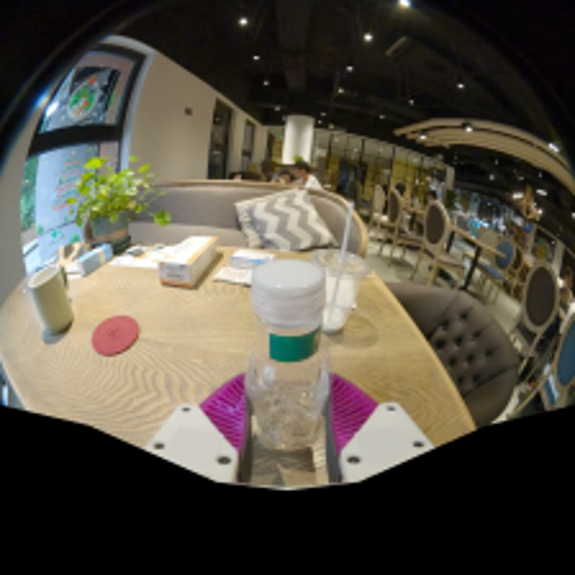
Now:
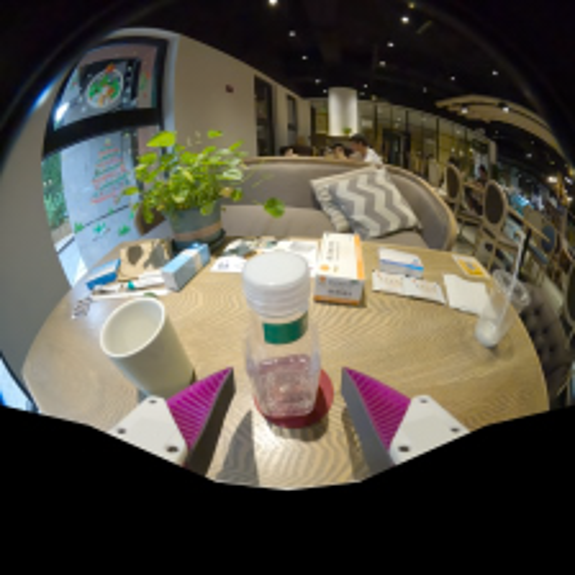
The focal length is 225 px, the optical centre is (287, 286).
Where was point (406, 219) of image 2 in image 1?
[320, 237]
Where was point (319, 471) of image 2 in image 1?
[105, 385]
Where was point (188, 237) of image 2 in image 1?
[102, 239]
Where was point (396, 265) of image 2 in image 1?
[244, 260]
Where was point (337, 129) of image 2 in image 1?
[289, 157]
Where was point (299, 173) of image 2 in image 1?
[226, 195]
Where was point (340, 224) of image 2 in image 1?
[253, 242]
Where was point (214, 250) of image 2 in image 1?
[118, 251]
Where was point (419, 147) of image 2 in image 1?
[375, 178]
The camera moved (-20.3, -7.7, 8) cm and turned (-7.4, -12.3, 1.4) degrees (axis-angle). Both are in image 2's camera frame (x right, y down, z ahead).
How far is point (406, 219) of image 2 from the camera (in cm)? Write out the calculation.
Same point in image 1: (320, 237)
Lens distortion: too large to triangulate
Depth ~ 103.0 cm
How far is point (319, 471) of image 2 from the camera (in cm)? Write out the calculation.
Same point in image 1: (105, 385)
Lens distortion: too large to triangulate
Depth ~ 15.5 cm
